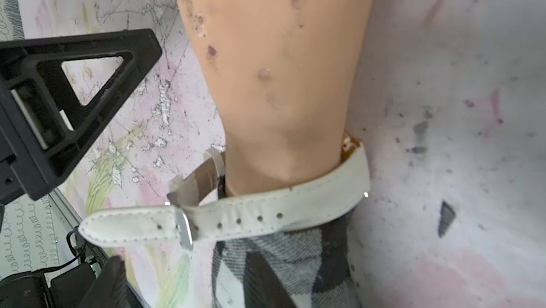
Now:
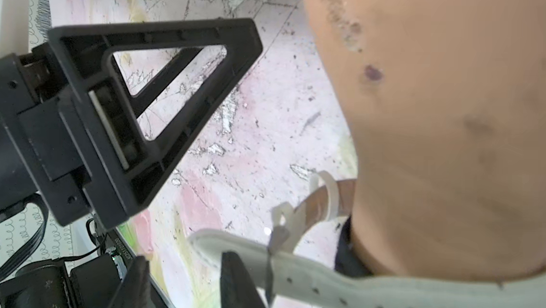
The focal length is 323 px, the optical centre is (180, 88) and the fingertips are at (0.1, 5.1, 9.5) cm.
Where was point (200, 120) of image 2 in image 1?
[110, 110]
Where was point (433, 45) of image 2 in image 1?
[238, 29]
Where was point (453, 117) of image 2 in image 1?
[251, 72]
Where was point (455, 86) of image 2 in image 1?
[250, 55]
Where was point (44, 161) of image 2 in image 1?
out of view
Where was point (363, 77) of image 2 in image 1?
[208, 54]
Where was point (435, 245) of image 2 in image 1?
[259, 170]
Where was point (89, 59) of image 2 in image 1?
[12, 66]
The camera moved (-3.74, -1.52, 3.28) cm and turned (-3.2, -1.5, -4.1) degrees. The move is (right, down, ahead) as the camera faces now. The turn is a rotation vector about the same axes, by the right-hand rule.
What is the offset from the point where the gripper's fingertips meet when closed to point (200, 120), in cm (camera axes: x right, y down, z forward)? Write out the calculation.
In image 1: (110, 110)
Lens distortion: small
With the camera's turn undone = (110, 110) rotated by (3.2, 1.5, 4.1) degrees = (118, 87)
Parallax in x = 118 - 200 = -82 px
Pixels from centre = 118 - 180 = -62 px
Depth = (focal length * move right - pixels from centre * move ahead) / parallax = (323 * (-3.74) - (-62) * 3.28) / (-82) = (-1208.02 - (-203.36)) / (-82) = -1004.66 / (-82) = 12.3 cm
Right of the camera = (x - centre x) * depth / focal length = (200 - 180) * 12.3 / 323 = 0.8 cm
Down from the camera = (y - centre y) * depth / focal length = (120 - 88) * 12.3 / 323 = 1.2 cm
Offset = (right, down, depth) - fingertips = (0.8, 1.2, 12.3) - (0.1, 5.1, 9.5) = (0.7, -3.9, 2.8) cm
Would the fingertips close on that exact spot? no
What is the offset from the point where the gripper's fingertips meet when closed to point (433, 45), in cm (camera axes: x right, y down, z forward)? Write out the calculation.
In image 1: (238, 29)
Lens distortion: small
With the camera's turn undone = (238, 29) rotated by (3.2, 1.5, 4.1) degrees = (252, 14)
Parallax in x = 252 - 433 = -181 px
Pixels from centre = 252 - 180 = 72 px
Depth = (focal length * move right - pixels from centre * move ahead) / parallax = (323 * (-3.74) - 72 * 3.28) / (-181) = (-1208.02 - 236.16) / (-181) = -1444.18 / (-181) = 8.0 cm
Right of the camera = (x - centre x) * depth / focal length = (433 - 180) * 8.0 / 323 = 6.3 cm
Down from the camera = (y - centre y) * depth / focal length = (45 - 88) * 8.0 / 323 = -1.1 cm
Offset = (right, down, depth) - fingertips = (6.3, -1.1, 8.0) - (0.1, 5.1, 9.5) = (6.2, -6.2, -1.5) cm
Would the fingertips close on that exact spot? no
